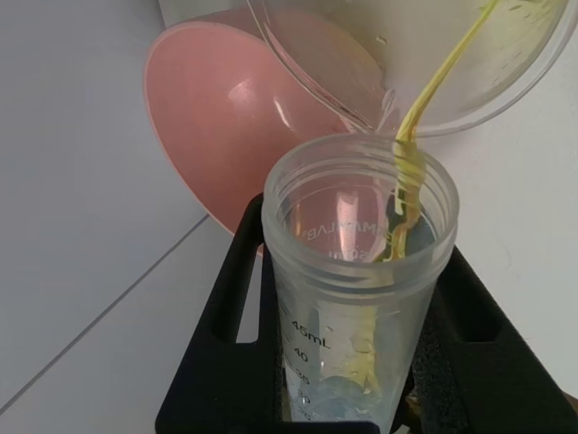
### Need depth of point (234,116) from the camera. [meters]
About 0.283 meters from the camera.

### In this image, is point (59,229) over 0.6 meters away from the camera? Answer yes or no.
No

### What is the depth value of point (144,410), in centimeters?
Approximately 50.1 centimeters.

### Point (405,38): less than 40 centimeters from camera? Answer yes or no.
Yes

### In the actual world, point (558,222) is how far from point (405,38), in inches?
Close to 5.0 inches.

